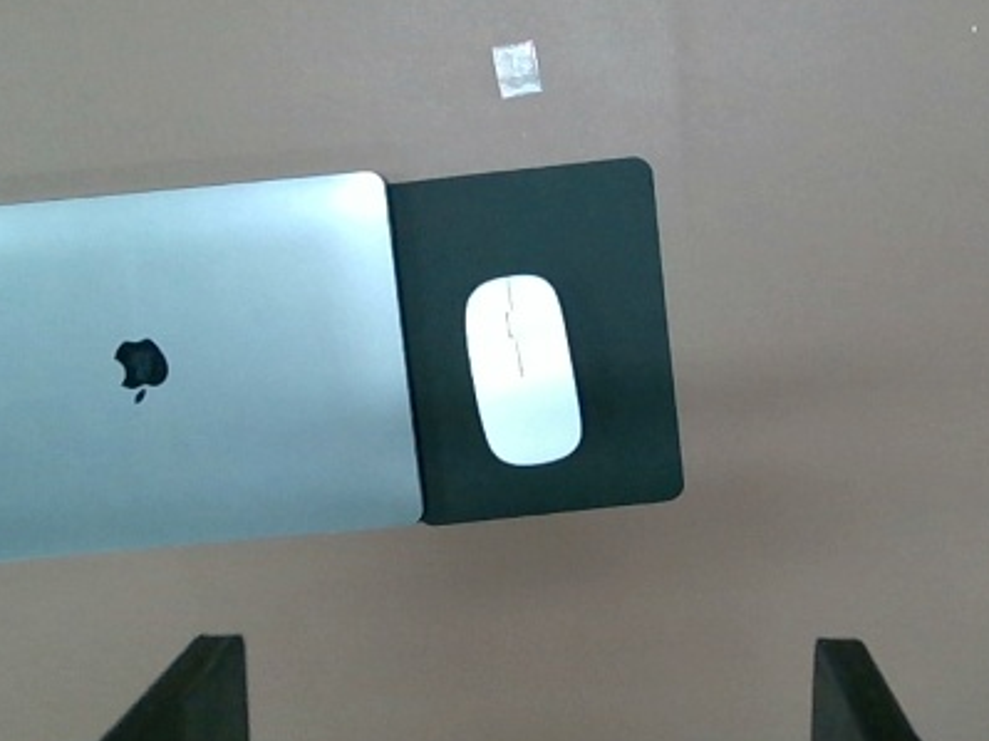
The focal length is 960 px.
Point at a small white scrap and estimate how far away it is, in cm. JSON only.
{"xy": [516, 63], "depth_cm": 54.9}
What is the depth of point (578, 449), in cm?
57.4
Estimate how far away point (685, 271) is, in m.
0.564
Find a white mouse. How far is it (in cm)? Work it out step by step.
Pixel: (516, 335)
Edge pixels: (506, 279), (537, 465)
Apparent size = √((537 − 506)² + (465 − 279)²) = 189 px
Real size ≈ 11.2 cm
Distance from the camera = focal length × real size / apparent size = 960 × 11.2 / 189 = 56.9 cm
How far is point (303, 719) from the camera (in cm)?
59.4
